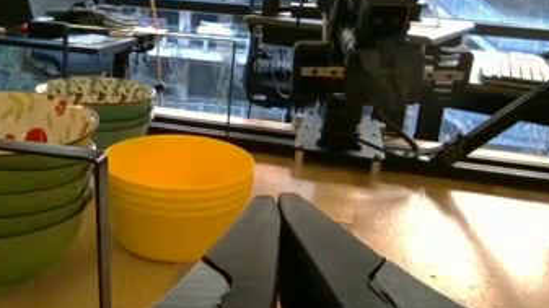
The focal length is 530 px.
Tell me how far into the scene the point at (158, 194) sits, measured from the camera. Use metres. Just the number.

0.36

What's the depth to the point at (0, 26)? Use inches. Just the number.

83

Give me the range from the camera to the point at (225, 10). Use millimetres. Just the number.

3106

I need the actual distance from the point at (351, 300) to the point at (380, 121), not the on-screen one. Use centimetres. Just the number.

79

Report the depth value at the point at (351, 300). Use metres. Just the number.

0.07

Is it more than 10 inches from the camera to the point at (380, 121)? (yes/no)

Yes.

